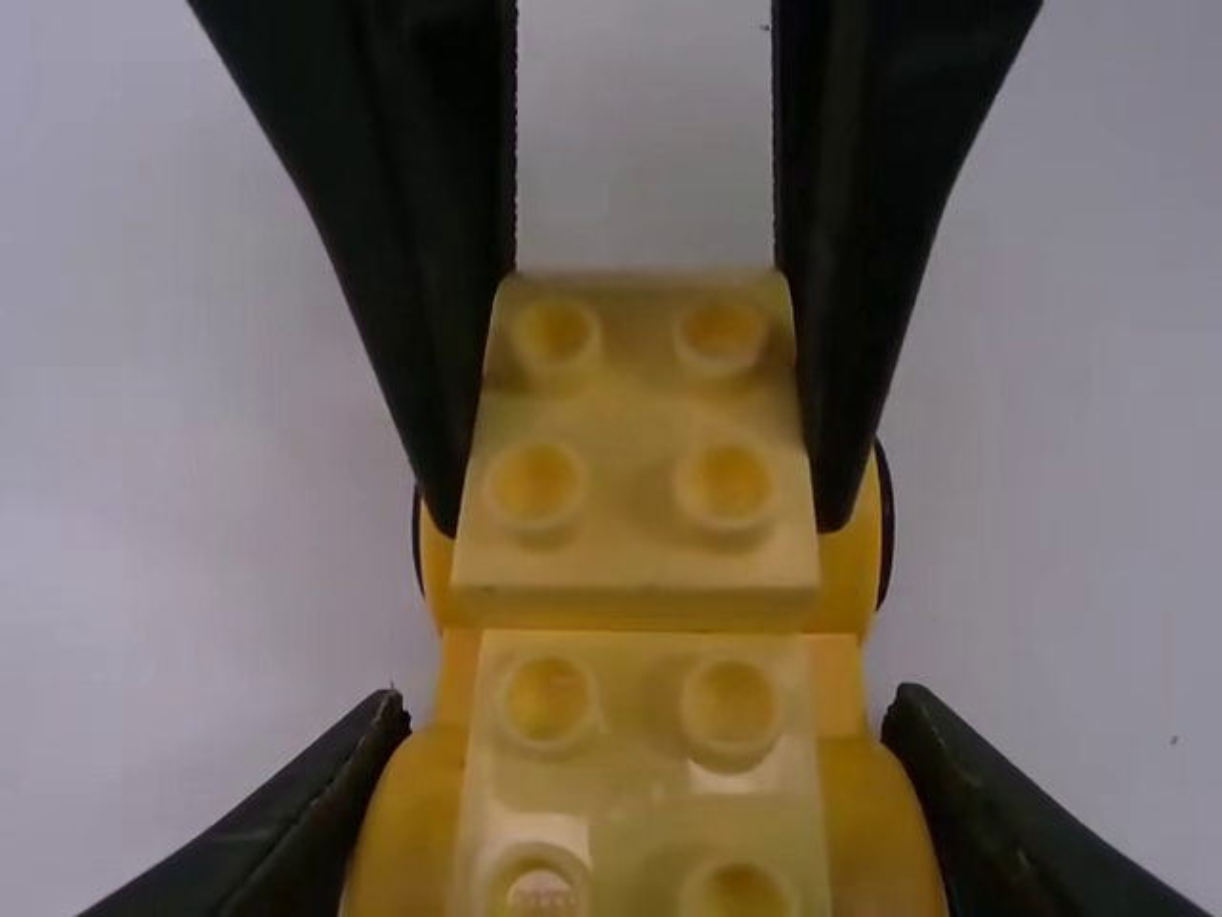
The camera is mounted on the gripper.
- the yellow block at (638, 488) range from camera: 70mm
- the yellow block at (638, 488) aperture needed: 32mm
